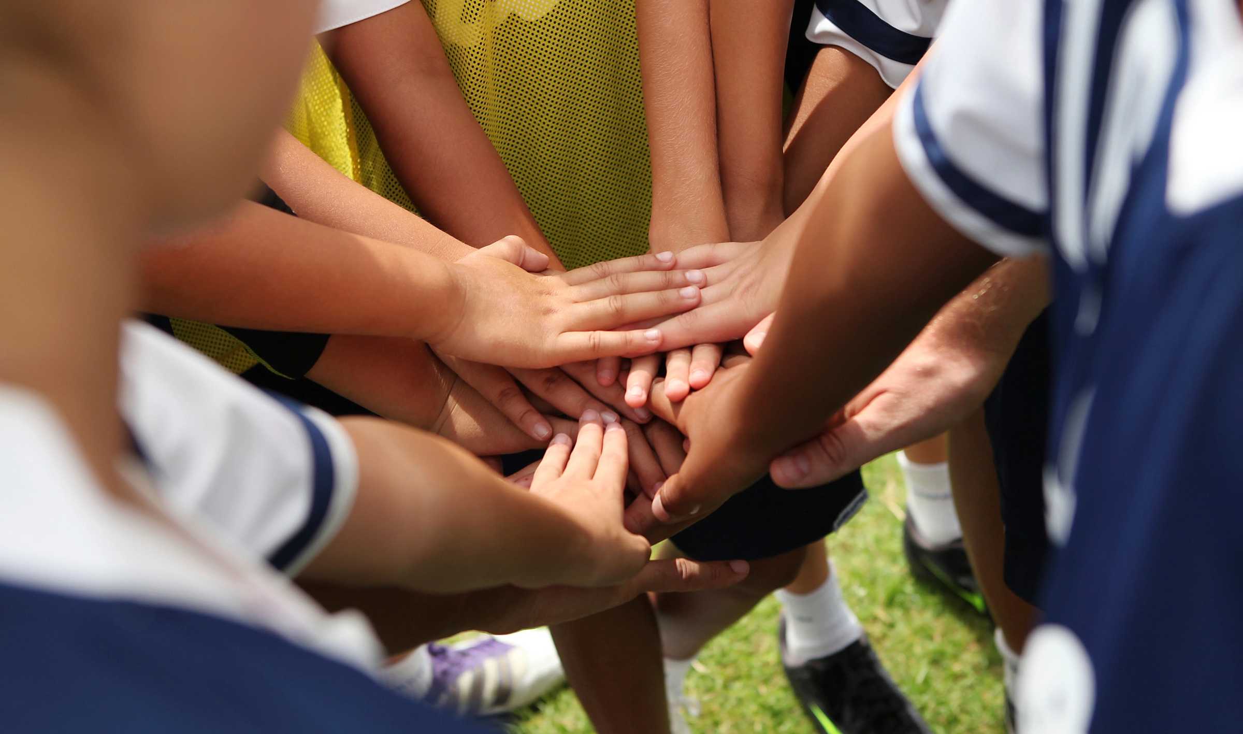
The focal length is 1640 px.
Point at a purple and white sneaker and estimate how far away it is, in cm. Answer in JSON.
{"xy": [480, 673], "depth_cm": 166.4}
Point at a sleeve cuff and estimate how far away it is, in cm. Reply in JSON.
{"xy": [322, 490], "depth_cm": 91.1}
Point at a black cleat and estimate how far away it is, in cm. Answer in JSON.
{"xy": [942, 566], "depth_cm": 173.4}
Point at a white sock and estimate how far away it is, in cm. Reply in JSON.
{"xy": [818, 622], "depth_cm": 164.1}
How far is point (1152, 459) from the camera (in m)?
0.81
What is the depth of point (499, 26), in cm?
137.9
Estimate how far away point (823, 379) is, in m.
1.14
